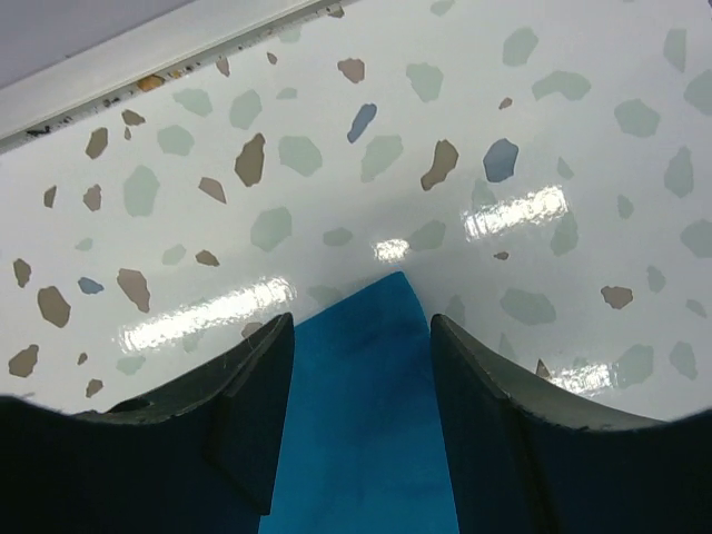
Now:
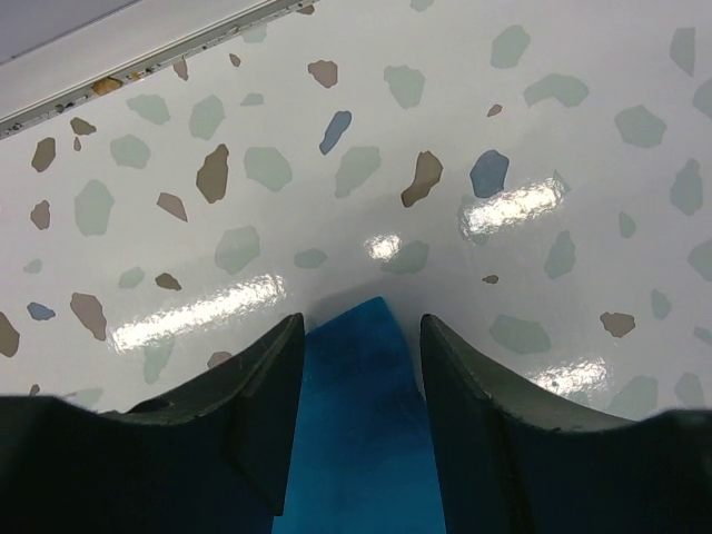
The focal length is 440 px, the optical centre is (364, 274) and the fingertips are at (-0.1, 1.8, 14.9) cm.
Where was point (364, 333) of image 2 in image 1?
[385, 304]
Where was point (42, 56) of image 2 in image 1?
[93, 56]
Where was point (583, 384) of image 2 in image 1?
[586, 352]
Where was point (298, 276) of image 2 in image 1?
[326, 253]
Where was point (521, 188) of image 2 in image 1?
[529, 173]
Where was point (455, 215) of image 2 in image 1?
[469, 197]
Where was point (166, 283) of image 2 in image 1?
[205, 259]
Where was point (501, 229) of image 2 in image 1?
[510, 210]
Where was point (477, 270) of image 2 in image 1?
[489, 247]
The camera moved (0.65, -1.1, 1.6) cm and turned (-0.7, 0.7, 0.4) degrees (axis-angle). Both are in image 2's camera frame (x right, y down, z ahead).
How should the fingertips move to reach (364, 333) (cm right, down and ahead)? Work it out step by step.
Match in image 1: (385, 304)
Lens distortion: small
Without the rotation = (385, 304) rotated by (0.7, -0.7, -0.4) degrees = (380, 298)
Shift in y = 298 - 333 = -35 px
Pixels from centre = 298 - 274 = 24 px
Depth = (focal length · move down - pixels from centre · move ahead) / shift = (440 · (-1.1) - 24 · 1.6) / (-35) = (-484 - 38.4) / (-35) = -522.4 / (-35) = 14.9 cm
Right of the camera = (x - centre x) · depth / focal length = (364 - 364) · 14.9 / 440 = 0.0 cm
Down from the camera = (y - centre y) · depth / focal length = (333 - 274) · 14.9 / 440 = 2.0 cm
From the fingertips = (right, down, depth) - fingertips = (0.0, 2.0, 14.9) - (-0.1, 1.8, 14.9) = (0.1, 0.2, 0.0) cm
Between the fingers? yes
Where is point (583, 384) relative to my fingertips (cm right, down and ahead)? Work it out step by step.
Match in image 1: (586, 352)
Lens distortion: small
Without the rotation = (586, 352) rotated by (0.7, -0.7, -0.4) degrees = (579, 344)
Shift in y = 344 - 384 = -40 px
Pixels from centre = 344 - 274 = 70 px
Depth = (focal length · move down - pixels from centre · move ahead) / shift = (440 · (-1.1) - 70 · 1.6) / (-40) = (-484 - 112) / (-40) = -596 / (-40) = 14.9 cm
Right of the camera = (x - centre x) · depth / focal length = (583 - 364) · 14.9 / 440 = 7.4 cm
Down from the camera = (y - centre y) · depth / focal length = (384 - 274) · 14.9 / 440 = 3.7 cm
From the fingertips = (right, down, depth) - fingertips = (7.4, 3.7, 14.9) - (-0.1, 1.8, 14.9) = (7.5, 1.9, 0.0) cm
Between the fingers? no
